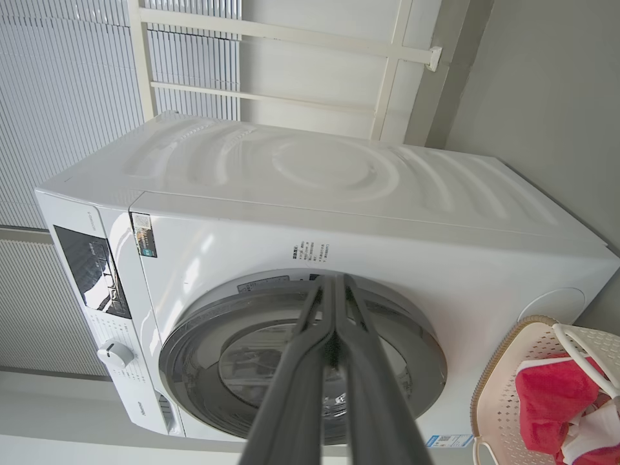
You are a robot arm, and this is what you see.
- What is the distance between the camera and the point at 476,138 in cm?
- Close to 88.1 cm.
- From this vantage point, how far off is the door at 416,361 in cm?
- The camera is 47.4 cm from the door at 416,361.
- Estimate the true distance between the door at 416,361 and the point at 125,112. (in cm)
- Best guess: 128.7 cm.
- How much distance separates the camera from the point at 125,112 in cm?
- The depth is 119.4 cm.
- How much extra depth does the point at 77,428 have over the point at 146,355 in cm?
- It's 125.5 cm farther away.
- How far is the point at 35,165 from me, looking through this camera in cm?
- 131.9 cm.
- Is the point at 115,128 farther from the camera than the point at 77,231, or is it the other way around?
- The point at 115,128 is further.
